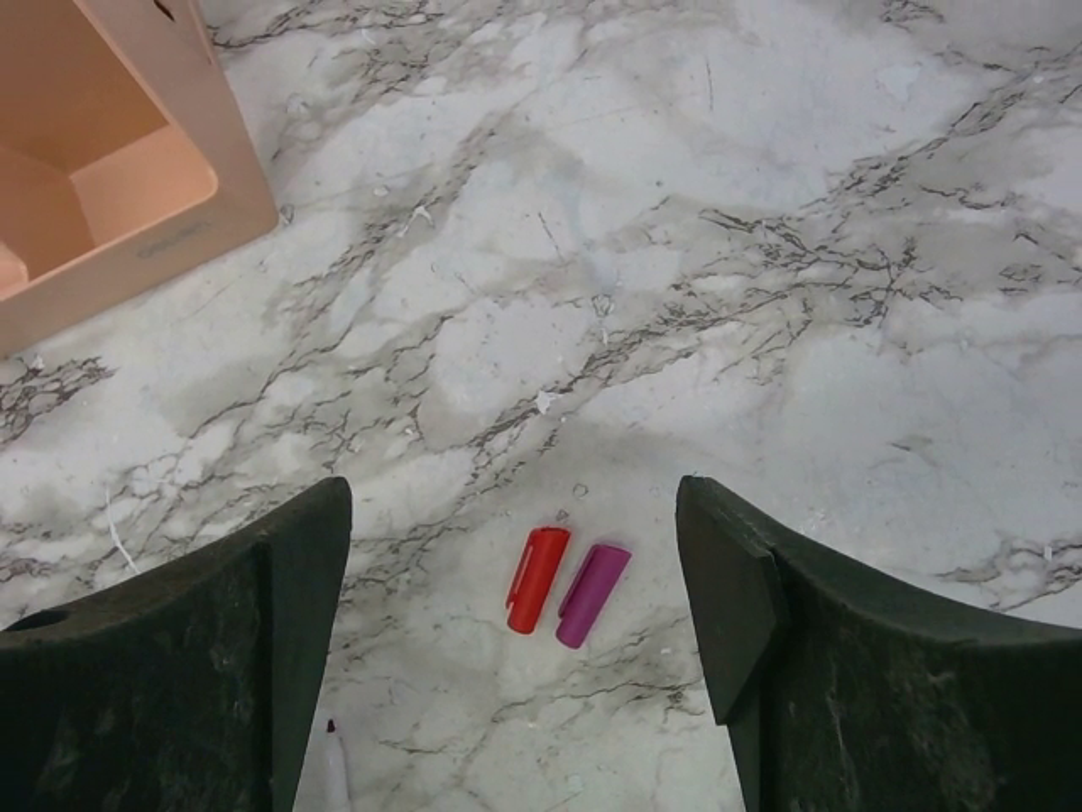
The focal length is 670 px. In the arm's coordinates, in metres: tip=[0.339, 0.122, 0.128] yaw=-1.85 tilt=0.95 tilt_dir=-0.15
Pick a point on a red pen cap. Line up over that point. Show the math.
Red pen cap: pixel (546, 542)
Spot straight below the gripper: (571, 473)
Gap right in the picture: about -0.008 m
Gap up in the picture: about -0.026 m
Picture right, in the arm's axes = (cos(yaw), sin(yaw)) = (cos(-1.85), sin(-1.85)) = (-0.276, -0.961)
Picture up, in the arm's axes = (-sin(yaw), cos(yaw)) = (0.961, -0.276)
Move = gap right * picture right + gap up * picture up = -0.008 * (-0.276, -0.961) + (-0.026) * (0.961, -0.276) = (-0.023, 0.015) m
New position = tip + move = (0.339, 0.122) + (-0.023, 0.015) = (0.316, 0.137) m
Distance to move = sqrt((-0.023)^2 + 0.015^2) = 0.027 m
Lined up to begin with (within 0.02 m)? 0.027 >= 0.02, so no
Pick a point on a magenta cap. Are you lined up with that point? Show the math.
Magenta cap: pixel (602, 565)
Spot straight below the gripper: (571, 473)
Gap right in the picture: about 0.013 m
Gap up in the picture: about -0.035 m
Picture right, in the arm's axes = (cos(yaw), sin(yaw)) = (cos(-1.85), sin(-1.85)) = (-0.276, -0.961)
Picture up, in the arm's axes = (-sin(yaw), cos(yaw)) = (0.961, -0.276)
Move = gap right * picture right + gap up * picture up = 0.013 * (-0.276, -0.961) + (-0.035) * (0.961, -0.276) = (-0.037, -0.003) m
New position = tip + move = (0.339, 0.122) + (-0.037, -0.003) = (0.302, 0.119) m
Distance to move = sqrt((-0.037)^2 + (-0.003)^2) = 0.037 m
Lined up (within 0.02 m)? 0.037 >= 0.02, so no
